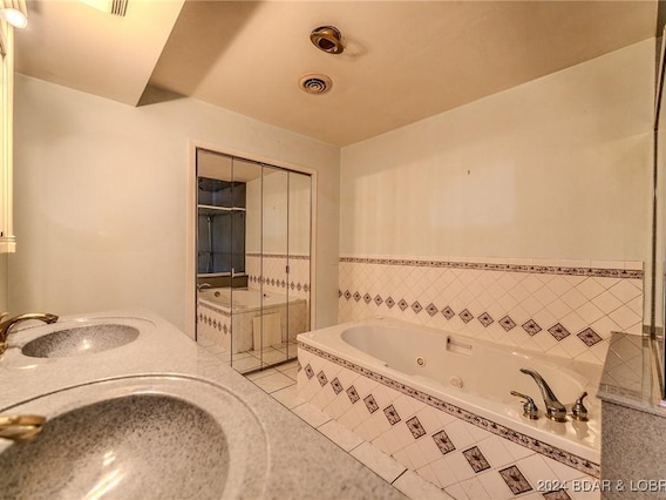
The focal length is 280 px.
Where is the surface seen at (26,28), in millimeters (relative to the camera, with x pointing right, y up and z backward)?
(-1336, 960, -1205)

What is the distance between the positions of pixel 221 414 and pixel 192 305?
180 cm

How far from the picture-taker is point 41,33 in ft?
4.05

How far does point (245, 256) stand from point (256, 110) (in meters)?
1.34

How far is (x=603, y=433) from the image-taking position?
966 millimetres

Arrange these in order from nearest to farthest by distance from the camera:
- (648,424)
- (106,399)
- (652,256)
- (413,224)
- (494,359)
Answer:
(106,399), (648,424), (652,256), (494,359), (413,224)

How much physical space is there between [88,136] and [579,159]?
10.1 feet

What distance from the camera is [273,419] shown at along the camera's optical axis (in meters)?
0.57

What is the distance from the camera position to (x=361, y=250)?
119 inches

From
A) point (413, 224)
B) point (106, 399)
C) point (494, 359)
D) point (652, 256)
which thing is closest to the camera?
point (106, 399)

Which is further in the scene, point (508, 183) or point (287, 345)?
point (287, 345)

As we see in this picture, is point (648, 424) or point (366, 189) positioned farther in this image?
point (366, 189)

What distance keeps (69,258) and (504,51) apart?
288cm

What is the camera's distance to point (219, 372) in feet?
2.53

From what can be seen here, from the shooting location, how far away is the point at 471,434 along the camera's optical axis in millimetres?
1321

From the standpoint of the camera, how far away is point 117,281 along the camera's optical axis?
1859 millimetres

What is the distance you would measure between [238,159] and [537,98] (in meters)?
2.30

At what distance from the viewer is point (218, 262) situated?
8.21ft

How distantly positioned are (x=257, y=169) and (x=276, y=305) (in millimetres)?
1407

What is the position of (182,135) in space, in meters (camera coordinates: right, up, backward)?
(-1.15, 0.87, -2.12)

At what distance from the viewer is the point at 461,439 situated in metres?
1.36

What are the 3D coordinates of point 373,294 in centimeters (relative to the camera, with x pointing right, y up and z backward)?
(40, -45, -289)

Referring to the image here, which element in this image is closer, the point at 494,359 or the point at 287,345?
the point at 494,359
